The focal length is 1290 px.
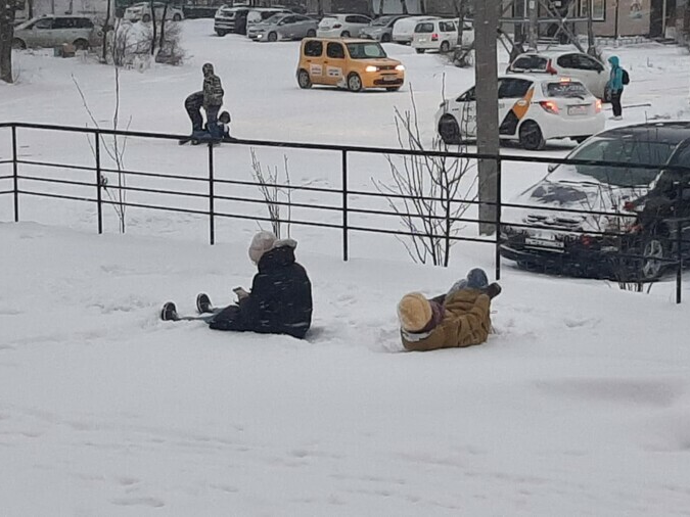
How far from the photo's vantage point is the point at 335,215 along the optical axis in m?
16.5

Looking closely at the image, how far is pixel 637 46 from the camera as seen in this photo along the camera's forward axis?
60.8 meters

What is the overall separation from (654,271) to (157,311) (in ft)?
16.7

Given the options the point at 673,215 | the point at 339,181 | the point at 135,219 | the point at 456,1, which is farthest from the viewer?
the point at 456,1

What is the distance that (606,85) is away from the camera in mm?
33954

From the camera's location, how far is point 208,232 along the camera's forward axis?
49.2ft

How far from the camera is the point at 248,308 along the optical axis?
8.25 meters

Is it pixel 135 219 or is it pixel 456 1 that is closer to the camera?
pixel 135 219

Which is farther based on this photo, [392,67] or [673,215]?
[392,67]

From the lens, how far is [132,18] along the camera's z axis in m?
63.7

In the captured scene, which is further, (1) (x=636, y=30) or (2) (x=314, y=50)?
(1) (x=636, y=30)

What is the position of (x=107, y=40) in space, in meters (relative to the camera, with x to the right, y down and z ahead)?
(-8.66, -7.97, 46.94)

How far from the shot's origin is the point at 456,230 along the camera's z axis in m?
14.6

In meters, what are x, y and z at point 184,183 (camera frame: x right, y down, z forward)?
(-2.35, -1.10, 18.84)

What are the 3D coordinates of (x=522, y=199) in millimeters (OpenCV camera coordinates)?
(1861, -615, 13474)

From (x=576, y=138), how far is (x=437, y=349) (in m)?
18.0

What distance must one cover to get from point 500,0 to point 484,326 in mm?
7973

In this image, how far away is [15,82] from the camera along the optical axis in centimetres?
3794

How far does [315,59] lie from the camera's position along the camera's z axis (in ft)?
127

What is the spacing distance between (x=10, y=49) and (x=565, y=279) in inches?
1166

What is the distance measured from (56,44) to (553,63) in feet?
78.5

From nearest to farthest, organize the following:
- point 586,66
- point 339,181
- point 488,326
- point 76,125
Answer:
1. point 488,326
2. point 339,181
3. point 76,125
4. point 586,66

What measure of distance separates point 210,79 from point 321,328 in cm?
1623
